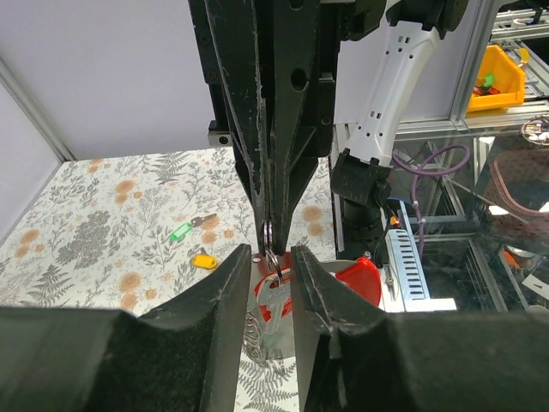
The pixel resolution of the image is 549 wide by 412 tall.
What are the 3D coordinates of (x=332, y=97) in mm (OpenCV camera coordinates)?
(31, -62, 184)

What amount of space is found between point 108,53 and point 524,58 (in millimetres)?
1079

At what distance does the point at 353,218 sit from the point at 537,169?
39.8 centimetres

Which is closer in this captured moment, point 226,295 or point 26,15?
point 226,295

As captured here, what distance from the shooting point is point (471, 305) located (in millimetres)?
480

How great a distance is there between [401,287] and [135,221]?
20.92 inches

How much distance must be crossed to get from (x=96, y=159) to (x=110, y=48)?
0.968 ft

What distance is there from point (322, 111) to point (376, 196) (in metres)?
0.34

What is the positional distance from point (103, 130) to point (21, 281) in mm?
425

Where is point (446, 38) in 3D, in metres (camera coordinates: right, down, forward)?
(0.342, -0.347, 0.664)

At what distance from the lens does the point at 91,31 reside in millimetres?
695

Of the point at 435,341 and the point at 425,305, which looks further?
the point at 425,305

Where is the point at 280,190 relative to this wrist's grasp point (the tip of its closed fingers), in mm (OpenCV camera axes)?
(6, -27, 3)

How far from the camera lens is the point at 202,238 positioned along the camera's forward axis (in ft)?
2.10

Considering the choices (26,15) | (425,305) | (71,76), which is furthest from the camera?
(71,76)

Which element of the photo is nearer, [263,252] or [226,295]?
[226,295]

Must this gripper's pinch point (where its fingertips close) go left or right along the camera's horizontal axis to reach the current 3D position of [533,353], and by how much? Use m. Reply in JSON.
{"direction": "right", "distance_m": 0.028}

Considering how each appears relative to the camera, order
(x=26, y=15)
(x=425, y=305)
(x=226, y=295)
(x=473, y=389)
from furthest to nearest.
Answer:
(x=26, y=15) > (x=425, y=305) > (x=226, y=295) > (x=473, y=389)

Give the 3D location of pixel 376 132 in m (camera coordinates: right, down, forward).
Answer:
(0.143, -0.112, 0.481)

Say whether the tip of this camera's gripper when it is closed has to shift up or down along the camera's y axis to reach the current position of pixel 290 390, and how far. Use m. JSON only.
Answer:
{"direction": "down", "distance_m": 0.220}

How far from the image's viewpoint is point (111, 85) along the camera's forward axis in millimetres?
781

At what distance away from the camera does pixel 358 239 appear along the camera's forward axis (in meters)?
0.57

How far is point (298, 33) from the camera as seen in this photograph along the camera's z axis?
14.3 cm

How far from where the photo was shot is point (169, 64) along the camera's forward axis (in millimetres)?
738

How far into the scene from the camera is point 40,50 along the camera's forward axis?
0.73 metres

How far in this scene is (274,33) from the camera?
5.62 inches

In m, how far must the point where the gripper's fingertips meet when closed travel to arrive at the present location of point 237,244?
0.48
